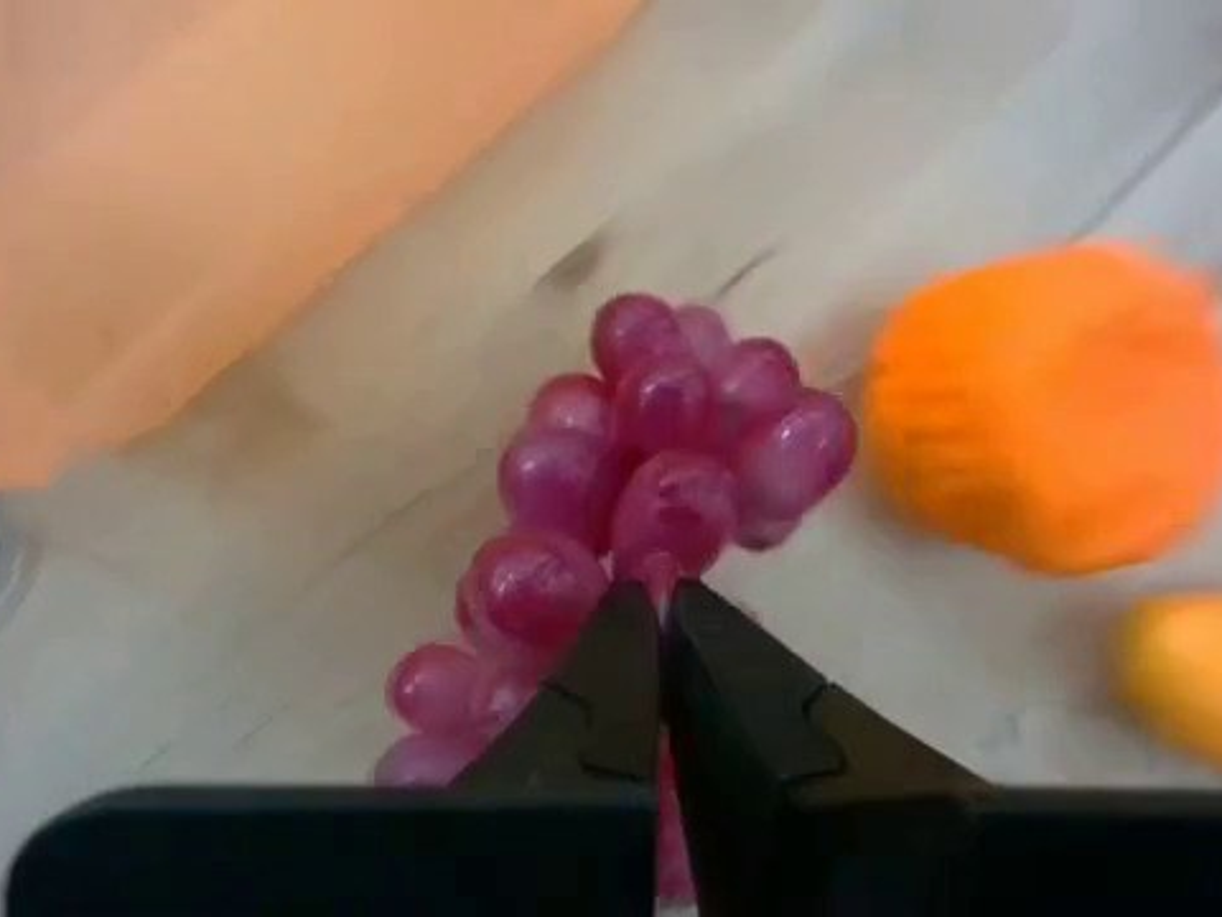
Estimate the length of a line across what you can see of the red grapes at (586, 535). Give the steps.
Real span ≈ 8.3 cm
Edges: (410, 723), (772, 339)
Apparent span = sqrt((772 - 410)^2 + (723 - 339)^2) = 528 px
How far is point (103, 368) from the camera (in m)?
0.178
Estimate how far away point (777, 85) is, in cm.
21.1
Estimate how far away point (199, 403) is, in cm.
18.2
